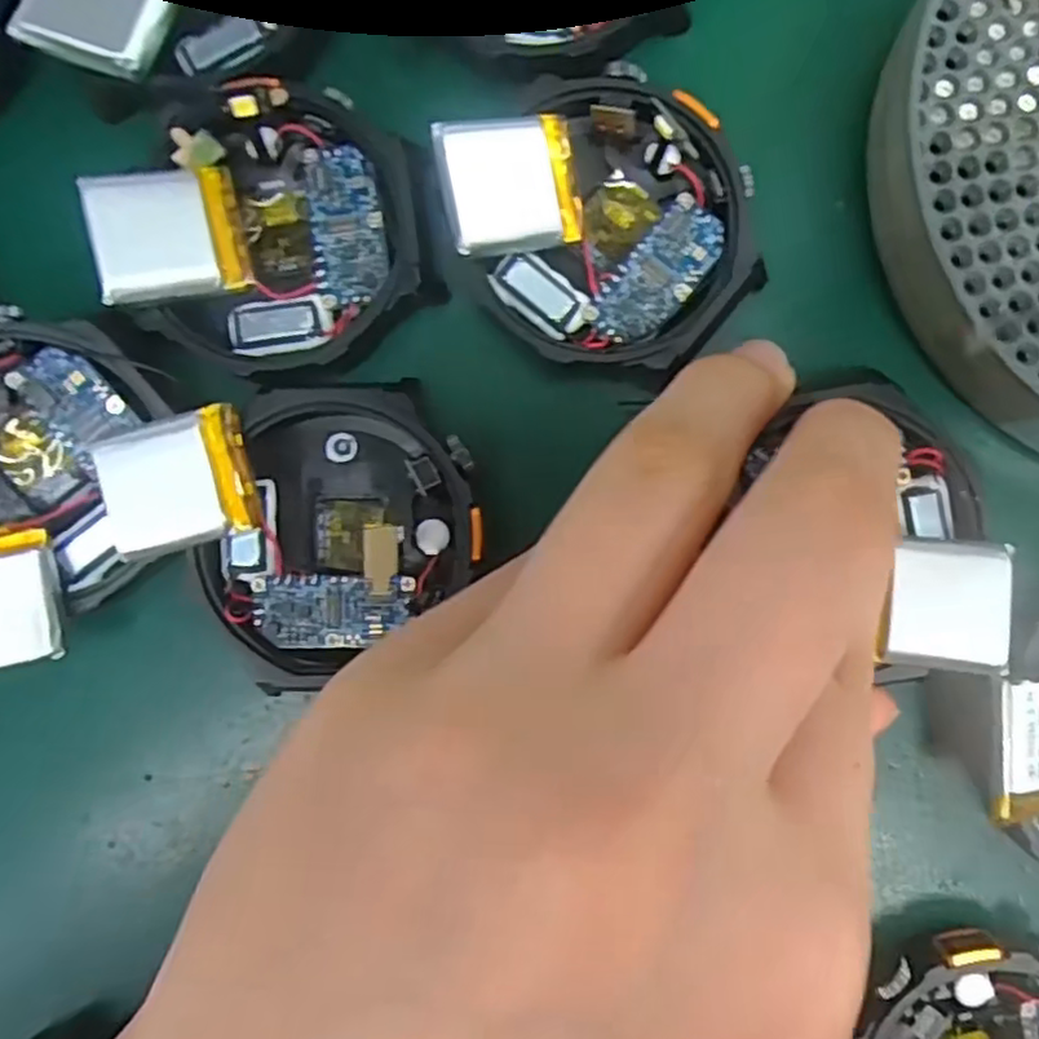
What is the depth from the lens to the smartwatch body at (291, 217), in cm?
13.1
